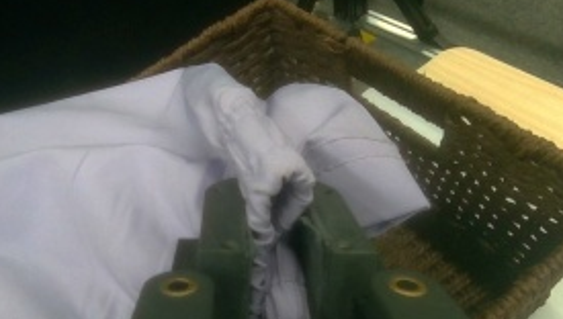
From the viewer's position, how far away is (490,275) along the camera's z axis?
30.3 cm

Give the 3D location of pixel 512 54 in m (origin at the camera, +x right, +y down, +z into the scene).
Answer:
(0.658, -0.301, 1.382)

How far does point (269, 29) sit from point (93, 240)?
0.824 feet

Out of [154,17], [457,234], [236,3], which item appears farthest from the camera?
[236,3]

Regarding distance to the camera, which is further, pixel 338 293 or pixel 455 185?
pixel 455 185

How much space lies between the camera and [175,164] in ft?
0.52

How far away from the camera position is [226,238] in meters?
0.08

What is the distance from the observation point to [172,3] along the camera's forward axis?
3.643ft

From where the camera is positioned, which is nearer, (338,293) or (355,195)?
(338,293)

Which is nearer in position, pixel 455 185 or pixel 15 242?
pixel 15 242

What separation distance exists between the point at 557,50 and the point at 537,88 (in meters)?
1.10

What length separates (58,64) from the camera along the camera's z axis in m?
0.96

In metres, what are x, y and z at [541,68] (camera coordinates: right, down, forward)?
(0.709, -0.248, 1.330)

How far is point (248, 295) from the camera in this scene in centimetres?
7.7

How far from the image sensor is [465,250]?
31.5 cm

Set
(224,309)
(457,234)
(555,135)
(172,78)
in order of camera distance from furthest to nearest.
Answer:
(555,135), (457,234), (172,78), (224,309)

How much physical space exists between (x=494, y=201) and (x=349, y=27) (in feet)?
4.41

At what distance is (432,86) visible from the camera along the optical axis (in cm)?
26.1

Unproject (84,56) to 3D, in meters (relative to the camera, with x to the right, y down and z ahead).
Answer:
(-0.456, -0.241, 0.999)

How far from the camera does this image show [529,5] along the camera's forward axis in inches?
58.68

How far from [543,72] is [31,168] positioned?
4.697ft

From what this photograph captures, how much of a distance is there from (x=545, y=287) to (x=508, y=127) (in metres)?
0.08

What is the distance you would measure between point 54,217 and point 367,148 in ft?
0.37
